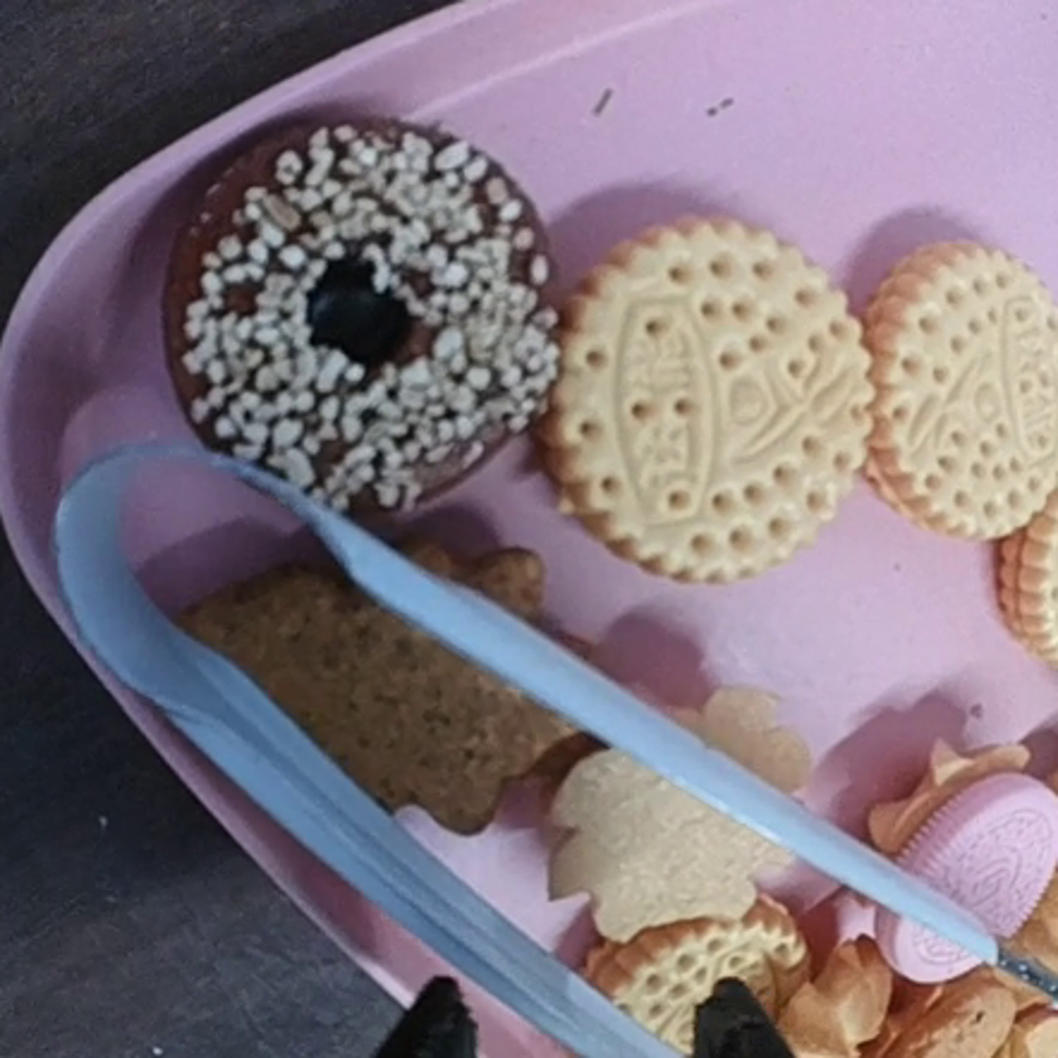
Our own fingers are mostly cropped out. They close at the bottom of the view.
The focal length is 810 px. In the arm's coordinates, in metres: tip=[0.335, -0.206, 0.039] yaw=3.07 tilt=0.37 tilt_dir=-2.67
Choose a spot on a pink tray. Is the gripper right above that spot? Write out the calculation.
Pink tray: pixel (1025, 125)
Going straight down, the gripper lands at: (569, 989)
Gap right in the image ≈ 0.094 m
Gap up in the image ≈ 0.131 m
Image right, in the arm's axes = (cos(yaw), sin(yaw)) = (cos(3.07), sin(3.07)) = (-0.997, 0.072)
Image up, in the arm's axes = (-sin(yaw), cos(yaw)) = (-0.072, -0.997)
Move = gap right * image right + gap up * image up = 0.094 * (-0.997, 0.072) + 0.131 * (-0.072, -0.997) = (-0.103, -0.124) m
Target = tip + move = (0.335, -0.206) + (-0.103, -0.124) = (0.232, -0.330) m
Distance to move = sqrt((-0.103)^2 + (-0.124)^2) = 0.161 m
Lined up (within 0.02 m)? 0.161 >= 0.02, so no
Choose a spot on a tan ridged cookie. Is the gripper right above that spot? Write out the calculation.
Tan ridged cookie: pixel (707, 424)
Going straight down, the gripper lands at: (569, 989)
Gap right in the image ≈ 0.022 m
Gap up in the image ≈ 0.072 m
Image right, in the arm's axes = (cos(yaw), sin(yaw)) = (cos(3.07), sin(3.07)) = (-0.997, 0.072)
Image up, in the arm's axes = (-sin(yaw), cos(yaw)) = (-0.072, -0.997)
Move = gap right * image right + gap up * image up = 0.022 * (-0.997, 0.072) + 0.072 * (-0.072, -0.997) = (-0.027, -0.070) m
Target = tip + move = (0.335, -0.206) + (-0.027, -0.070) = (0.308, -0.276) m
Distance to move = sqrt((-0.027)^2 + (-0.070)^2) = 0.075 m
Lined up (within 0.02 m)? 0.075 >= 0.02, so no
